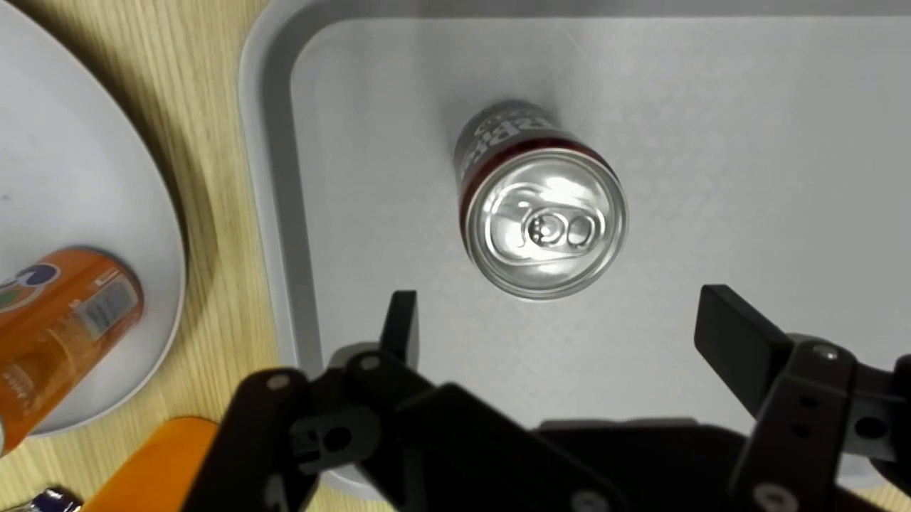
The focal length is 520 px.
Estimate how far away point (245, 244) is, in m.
0.286
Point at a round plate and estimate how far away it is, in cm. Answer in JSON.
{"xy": [83, 193], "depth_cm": 26.8}
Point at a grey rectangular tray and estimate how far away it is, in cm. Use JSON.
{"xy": [735, 100], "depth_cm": 25.8}
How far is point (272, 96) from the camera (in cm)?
24.6
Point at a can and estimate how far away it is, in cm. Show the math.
Position in the image: (542, 200)
Opposite edges: (477, 268), (581, 142)
Span in pixels = √((581 - 477)² + (268 - 142)²) = 163 px
Physical span ≈ 5.4 cm
Distance from the camera = focal length · physical span / span in pixels = 520 · 5.4 / 163 = 17.2 cm
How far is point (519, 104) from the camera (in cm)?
24.9
